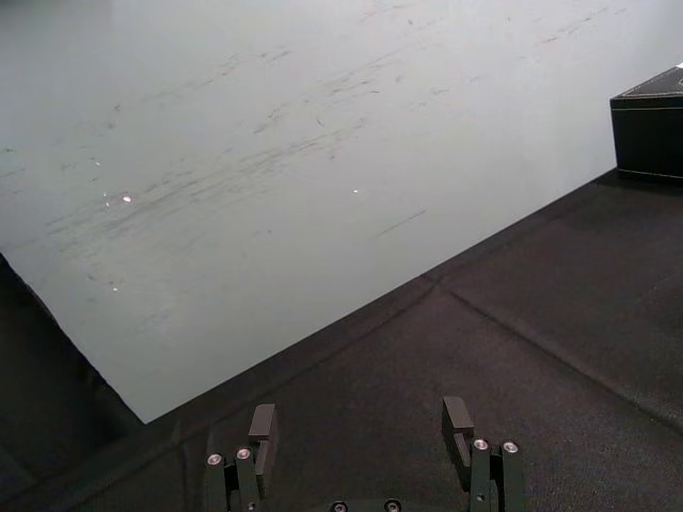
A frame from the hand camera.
* **camera range to point <425, 200>:** 72.3cm
* **distance from camera to point <394, 117>:** 66.7cm
* **estimated depth of point <127, 374>:** 67.3cm
* **estimated depth of point <413, 64>:** 65.2cm
* **farther from viewpoint point <478, 237> vs point <297, 17>:** point <478, 237>
* **point <161, 257> camera depth:** 64.0cm
* **Euclidean point <413, 64>–point <425, 200>:** 21.5cm
